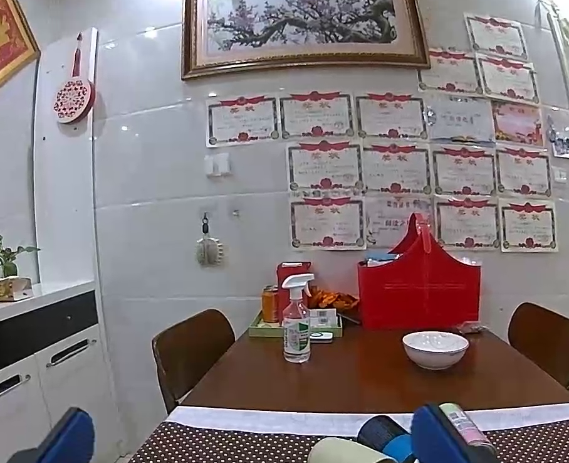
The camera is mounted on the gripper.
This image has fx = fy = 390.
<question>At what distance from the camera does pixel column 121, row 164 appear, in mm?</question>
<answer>Approx. 1546mm.</answer>
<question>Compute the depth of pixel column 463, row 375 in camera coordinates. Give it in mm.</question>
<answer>Approx. 787mm.</answer>
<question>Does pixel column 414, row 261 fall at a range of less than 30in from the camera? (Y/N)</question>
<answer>N.</answer>
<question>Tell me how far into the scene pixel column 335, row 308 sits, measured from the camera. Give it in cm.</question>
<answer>Approx. 130.4cm.</answer>
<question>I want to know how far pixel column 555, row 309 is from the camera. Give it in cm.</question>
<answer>Approx. 133.1cm.</answer>
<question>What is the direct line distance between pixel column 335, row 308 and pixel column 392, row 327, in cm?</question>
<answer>Approx. 20.8cm.</answer>
